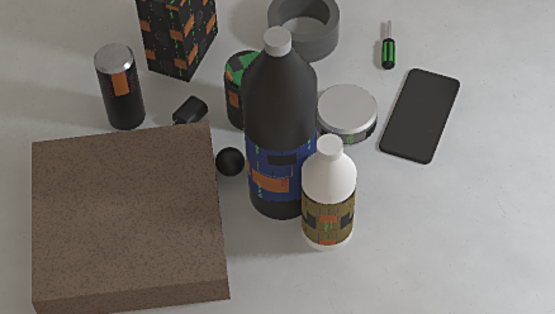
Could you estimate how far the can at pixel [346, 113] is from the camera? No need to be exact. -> around 5 ft
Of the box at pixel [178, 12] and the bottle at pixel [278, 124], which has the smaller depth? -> the bottle
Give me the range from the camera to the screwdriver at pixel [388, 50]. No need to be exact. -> around 5 ft
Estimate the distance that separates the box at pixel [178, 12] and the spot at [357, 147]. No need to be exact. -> around 1 ft
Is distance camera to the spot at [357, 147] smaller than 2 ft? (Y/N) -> N
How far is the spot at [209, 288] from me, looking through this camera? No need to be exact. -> around 4 ft
